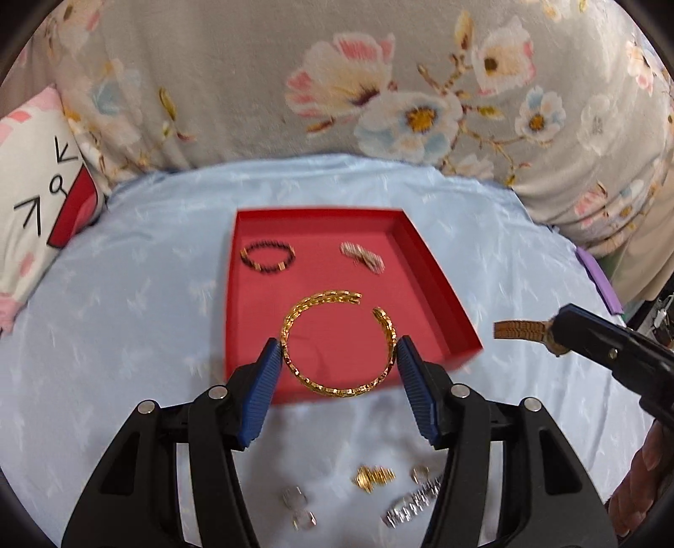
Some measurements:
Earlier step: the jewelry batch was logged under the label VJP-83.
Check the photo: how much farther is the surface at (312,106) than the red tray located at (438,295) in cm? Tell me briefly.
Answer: The gap is 9.0 cm.
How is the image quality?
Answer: Adequately lit, slightly soft
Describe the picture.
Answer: A black gripper holds a gold bracelet over a red tray on a light blue bedsheet, with other jewelry around, a second gripper at the right and floral fabric behind.
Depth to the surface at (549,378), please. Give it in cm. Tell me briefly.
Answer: About 25.7 cm from the camera.
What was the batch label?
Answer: The jewelry batch was labeled VJP-83.
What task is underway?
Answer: Jewelry seems to be getting sorted into a red tray.
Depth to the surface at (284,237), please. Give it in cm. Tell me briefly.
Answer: The depth is 36.3 cm.
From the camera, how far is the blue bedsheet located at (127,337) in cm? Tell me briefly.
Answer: 21.5 cm, roughly.
